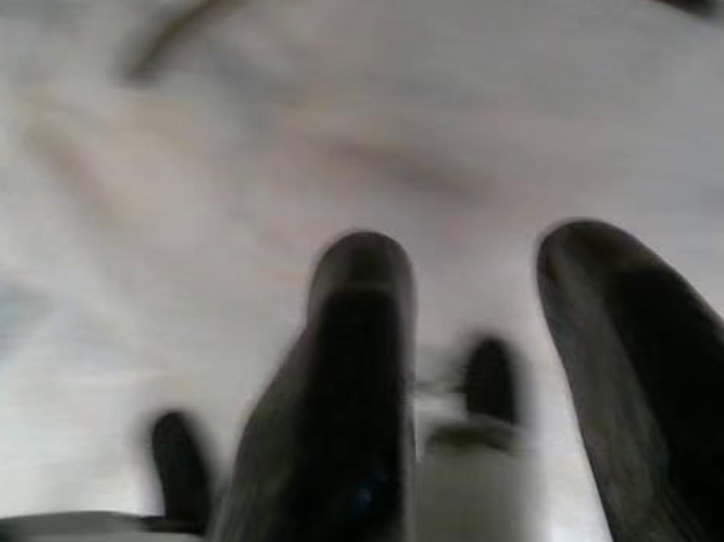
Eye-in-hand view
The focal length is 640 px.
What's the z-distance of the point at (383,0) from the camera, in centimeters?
I'd estimate 70.5cm.
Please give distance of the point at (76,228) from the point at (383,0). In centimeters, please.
approx 44.4cm
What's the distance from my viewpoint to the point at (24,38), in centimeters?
Somewhere near 80.5cm.
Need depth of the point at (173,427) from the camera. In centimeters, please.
I'd say 68.4cm.
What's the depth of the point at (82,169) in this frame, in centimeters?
That's 77.3cm.
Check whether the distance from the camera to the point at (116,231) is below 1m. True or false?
true
